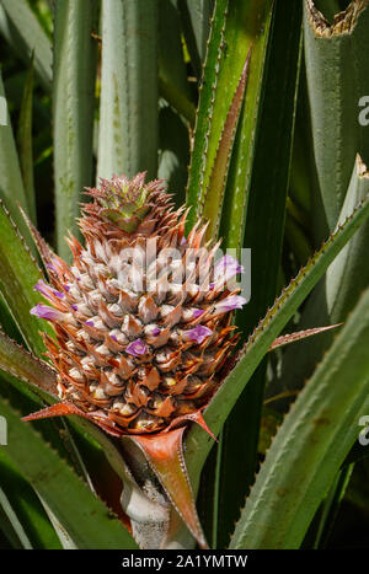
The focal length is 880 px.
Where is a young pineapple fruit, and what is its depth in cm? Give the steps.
Position in the image: (139, 311)
Edges: (137, 176), (142, 432)
Apparent size = sqrt((142 - 137)**2 + (432 - 176)**2) = 256 px
Real size ~ 12.5 cm
Distance from the camera = focal length * real size / apparent size = 880 * 12.5 / 256 = 43.0 cm
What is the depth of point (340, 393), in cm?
37.2
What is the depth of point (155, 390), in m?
0.43
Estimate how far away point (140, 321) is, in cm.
42.6
